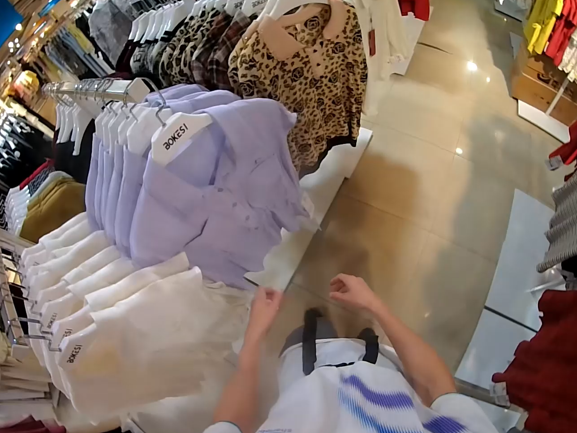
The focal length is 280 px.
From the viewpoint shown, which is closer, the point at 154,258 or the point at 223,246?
the point at 154,258

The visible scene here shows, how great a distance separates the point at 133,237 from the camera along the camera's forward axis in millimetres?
424

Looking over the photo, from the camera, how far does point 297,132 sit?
839 mm

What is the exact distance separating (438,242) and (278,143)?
130.1 cm

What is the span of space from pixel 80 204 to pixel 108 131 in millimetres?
271

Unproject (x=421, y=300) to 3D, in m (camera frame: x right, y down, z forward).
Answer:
(0.732, 0.458, 1.339)

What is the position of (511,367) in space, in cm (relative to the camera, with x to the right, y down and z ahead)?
(78.3, 52.4, 61.6)

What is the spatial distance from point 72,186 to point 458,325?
1.798m

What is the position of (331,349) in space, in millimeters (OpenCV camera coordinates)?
(93, 295, 559)

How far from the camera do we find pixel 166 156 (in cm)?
40.6

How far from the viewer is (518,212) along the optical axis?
132.0cm

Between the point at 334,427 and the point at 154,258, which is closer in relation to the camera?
the point at 334,427

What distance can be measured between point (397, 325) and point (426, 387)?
0.139 meters

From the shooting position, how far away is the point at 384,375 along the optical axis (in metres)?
0.376

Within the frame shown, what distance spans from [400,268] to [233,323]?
1.051m

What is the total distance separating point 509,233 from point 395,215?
810 mm

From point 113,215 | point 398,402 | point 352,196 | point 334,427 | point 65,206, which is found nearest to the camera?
point 334,427

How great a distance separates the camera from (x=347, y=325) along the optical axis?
4.654ft

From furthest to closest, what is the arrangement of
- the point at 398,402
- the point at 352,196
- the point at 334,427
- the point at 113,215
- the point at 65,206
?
the point at 352,196 > the point at 65,206 > the point at 113,215 > the point at 398,402 > the point at 334,427

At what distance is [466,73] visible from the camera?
2098 mm

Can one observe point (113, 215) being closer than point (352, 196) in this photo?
Yes

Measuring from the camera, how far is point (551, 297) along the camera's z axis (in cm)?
60.2

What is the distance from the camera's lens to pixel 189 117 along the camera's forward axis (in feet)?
1.336
